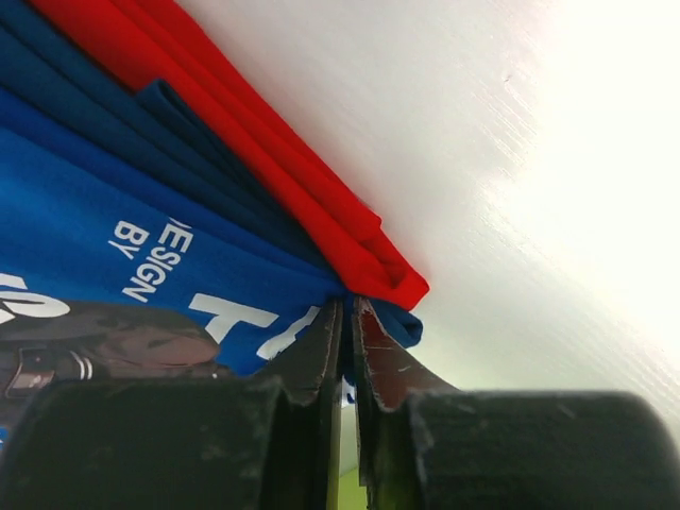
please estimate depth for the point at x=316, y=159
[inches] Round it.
Maybe 5 inches.
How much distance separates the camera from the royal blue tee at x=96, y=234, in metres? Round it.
Somewhere near 0.12 metres.
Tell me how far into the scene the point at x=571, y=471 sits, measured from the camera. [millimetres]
About 30 millimetres from the camera.
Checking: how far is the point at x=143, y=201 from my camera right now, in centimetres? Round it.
Its depth is about 12 centimetres.
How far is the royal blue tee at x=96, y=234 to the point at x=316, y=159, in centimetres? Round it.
They're about 7 centimetres apart.
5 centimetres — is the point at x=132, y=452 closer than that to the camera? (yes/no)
Yes.
